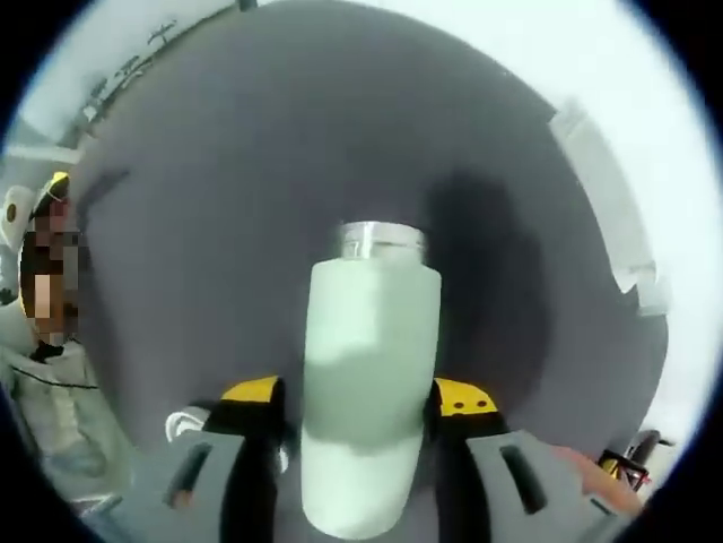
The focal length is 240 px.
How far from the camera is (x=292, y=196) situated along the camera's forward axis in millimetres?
154

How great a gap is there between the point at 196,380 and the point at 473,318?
0.656ft

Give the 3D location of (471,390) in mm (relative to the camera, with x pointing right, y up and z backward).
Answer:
(47, -50, -83)

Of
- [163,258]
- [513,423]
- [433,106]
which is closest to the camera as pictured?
[513,423]

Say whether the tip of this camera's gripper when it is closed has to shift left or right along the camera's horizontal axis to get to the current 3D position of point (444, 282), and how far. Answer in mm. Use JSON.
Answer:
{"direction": "right", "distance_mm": 42}

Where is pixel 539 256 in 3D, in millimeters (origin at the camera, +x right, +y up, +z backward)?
(138, 11, -146)

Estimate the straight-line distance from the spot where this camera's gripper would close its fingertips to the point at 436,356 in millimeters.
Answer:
37

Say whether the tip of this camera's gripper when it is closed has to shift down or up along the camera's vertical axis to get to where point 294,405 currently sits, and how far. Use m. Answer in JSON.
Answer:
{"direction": "down", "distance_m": 0.030}

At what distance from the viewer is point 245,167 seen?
0.159 m

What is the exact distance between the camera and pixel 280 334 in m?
0.138

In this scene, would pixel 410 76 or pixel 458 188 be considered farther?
pixel 410 76

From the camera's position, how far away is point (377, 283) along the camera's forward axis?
8.3 centimetres

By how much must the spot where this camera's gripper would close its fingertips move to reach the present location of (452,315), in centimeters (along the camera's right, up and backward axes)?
(4.6, 2.8, -1.2)

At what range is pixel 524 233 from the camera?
149 millimetres

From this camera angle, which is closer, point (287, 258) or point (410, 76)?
point (287, 258)

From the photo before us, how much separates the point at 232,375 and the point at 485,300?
175 millimetres

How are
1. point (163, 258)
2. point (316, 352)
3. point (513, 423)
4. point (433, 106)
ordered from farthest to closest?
1. point (433, 106)
2. point (163, 258)
3. point (513, 423)
4. point (316, 352)

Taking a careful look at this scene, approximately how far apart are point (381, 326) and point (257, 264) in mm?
102

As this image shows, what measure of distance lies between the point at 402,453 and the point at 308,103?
250 millimetres

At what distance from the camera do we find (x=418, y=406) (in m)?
0.081

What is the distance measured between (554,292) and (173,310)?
29.4cm

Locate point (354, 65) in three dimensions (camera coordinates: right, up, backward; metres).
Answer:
(-0.006, 0.216, -0.182)

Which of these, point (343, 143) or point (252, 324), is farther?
point (343, 143)

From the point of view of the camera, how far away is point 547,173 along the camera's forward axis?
15.9cm

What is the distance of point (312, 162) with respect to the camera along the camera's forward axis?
15.9 cm

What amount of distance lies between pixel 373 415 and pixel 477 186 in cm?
16.3

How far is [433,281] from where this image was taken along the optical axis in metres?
0.093
